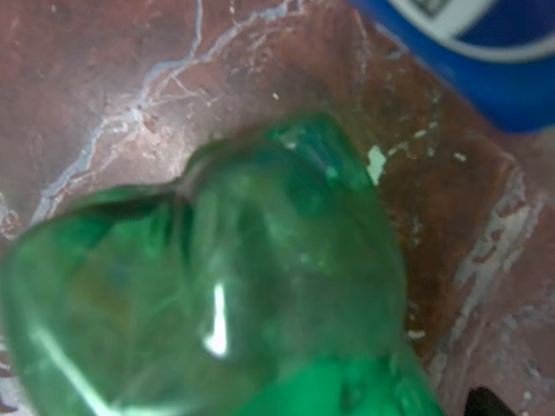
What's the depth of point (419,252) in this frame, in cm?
approximately 9.3 cm

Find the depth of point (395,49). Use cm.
approximately 8.0 cm

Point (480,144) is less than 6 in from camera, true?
yep

